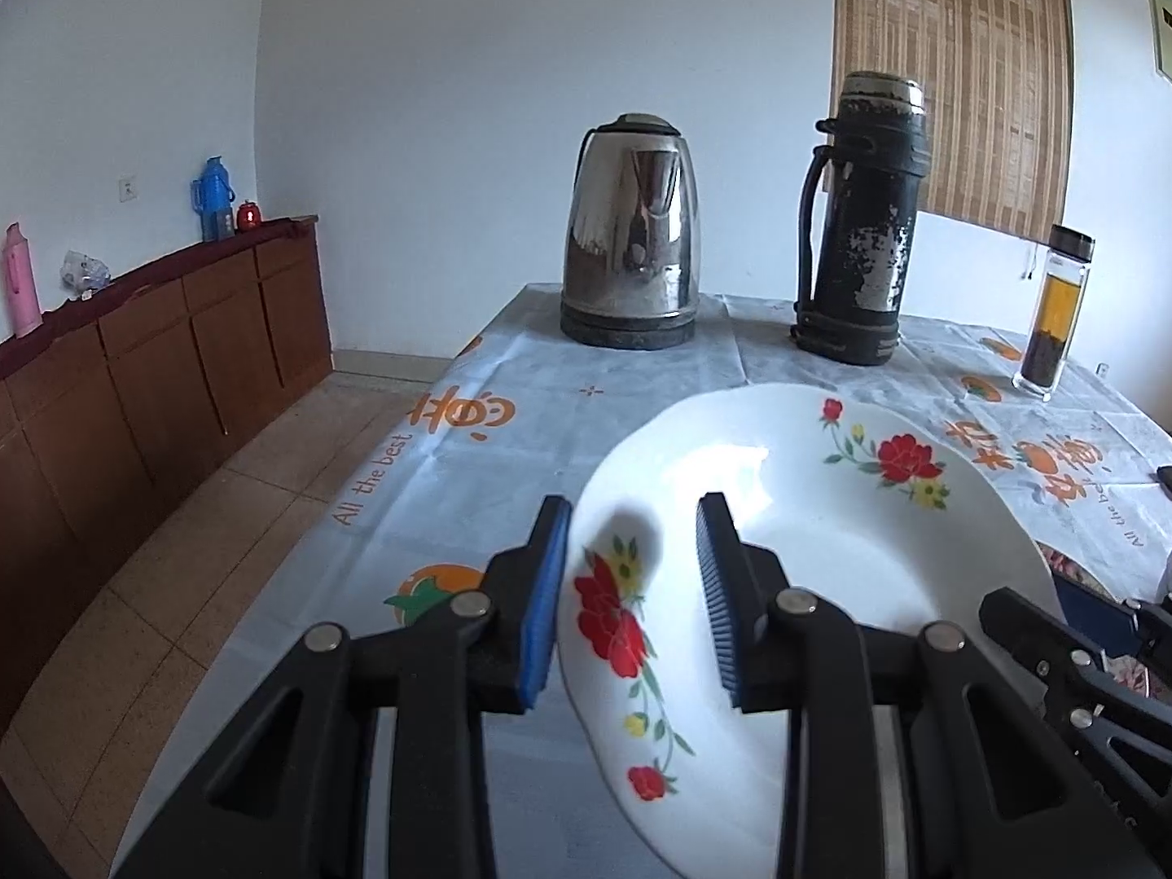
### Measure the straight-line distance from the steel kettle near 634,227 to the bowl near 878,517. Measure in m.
0.398 metres

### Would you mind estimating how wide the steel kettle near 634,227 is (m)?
0.142 metres

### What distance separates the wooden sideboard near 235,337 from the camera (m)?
1.459 metres

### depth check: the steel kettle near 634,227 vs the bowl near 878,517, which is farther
the steel kettle

